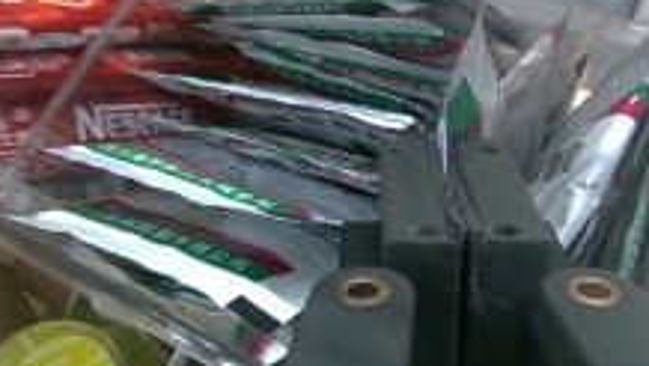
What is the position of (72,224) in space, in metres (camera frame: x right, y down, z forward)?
(-0.052, 0.009, 0.142)

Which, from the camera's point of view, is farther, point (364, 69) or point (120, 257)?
point (364, 69)

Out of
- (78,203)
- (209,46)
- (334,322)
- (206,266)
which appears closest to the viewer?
(334,322)

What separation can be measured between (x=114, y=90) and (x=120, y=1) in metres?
0.022

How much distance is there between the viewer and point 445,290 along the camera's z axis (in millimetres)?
76

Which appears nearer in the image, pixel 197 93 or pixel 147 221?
pixel 147 221

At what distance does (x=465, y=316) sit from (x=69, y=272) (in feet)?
0.285

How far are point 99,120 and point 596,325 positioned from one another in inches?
5.11

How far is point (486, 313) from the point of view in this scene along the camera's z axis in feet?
0.243

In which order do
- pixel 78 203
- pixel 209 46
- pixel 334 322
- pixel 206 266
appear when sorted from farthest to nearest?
pixel 209 46 > pixel 78 203 > pixel 206 266 > pixel 334 322

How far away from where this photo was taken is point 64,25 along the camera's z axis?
0.483ft

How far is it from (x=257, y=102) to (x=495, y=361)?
10.0 centimetres

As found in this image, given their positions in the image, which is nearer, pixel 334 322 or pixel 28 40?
pixel 334 322

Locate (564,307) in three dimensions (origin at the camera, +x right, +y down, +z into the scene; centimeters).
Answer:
(2.4, 1.2, 6.3)

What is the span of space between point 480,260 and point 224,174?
83mm

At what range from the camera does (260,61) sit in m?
0.161

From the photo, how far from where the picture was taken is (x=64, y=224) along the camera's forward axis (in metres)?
0.142

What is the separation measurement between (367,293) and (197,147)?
96mm

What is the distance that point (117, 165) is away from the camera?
0.483ft

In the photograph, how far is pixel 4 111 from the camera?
14.7 centimetres

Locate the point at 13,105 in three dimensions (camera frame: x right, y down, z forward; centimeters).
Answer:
(-6.8, -1.7, 14.9)

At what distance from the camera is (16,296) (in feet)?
0.948

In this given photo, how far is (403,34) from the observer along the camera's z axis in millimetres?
141
